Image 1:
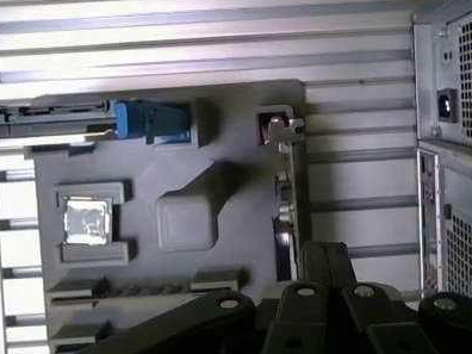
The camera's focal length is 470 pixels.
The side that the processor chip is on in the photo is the left.
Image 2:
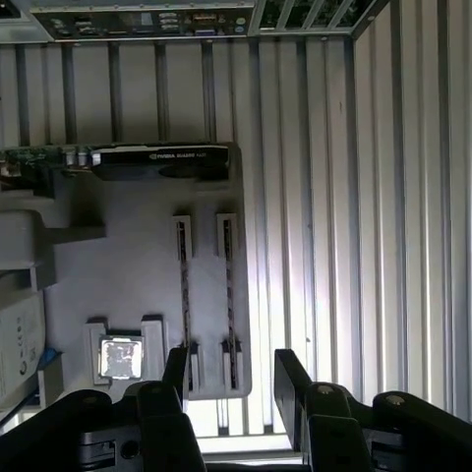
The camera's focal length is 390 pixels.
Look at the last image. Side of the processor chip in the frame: left.
